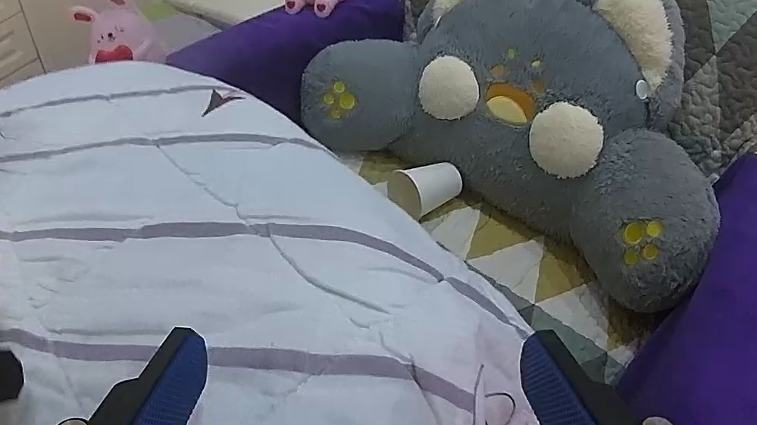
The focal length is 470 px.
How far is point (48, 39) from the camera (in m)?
1.495
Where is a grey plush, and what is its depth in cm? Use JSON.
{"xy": [641, 181], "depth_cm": 45.5}
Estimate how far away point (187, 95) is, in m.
0.274
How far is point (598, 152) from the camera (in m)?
0.504
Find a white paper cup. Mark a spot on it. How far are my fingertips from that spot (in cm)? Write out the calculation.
Where the fingertips would meet: at (365, 342), depth ~ 12.9 cm
White paper cup: at (422, 188), depth ~ 62.1 cm
Forward = object depth - fingertip depth = 62.1 - 12.9 = 49.2 cm
Right of the fingertips ~ 8.0 cm
Down from the fingertips ~ -7.0 cm
Distance = sqrt(forward**2 + right**2 + down**2) = sqrt(49.2**2 + 8.0**2 + (-7.0)**2) = 50.3 cm
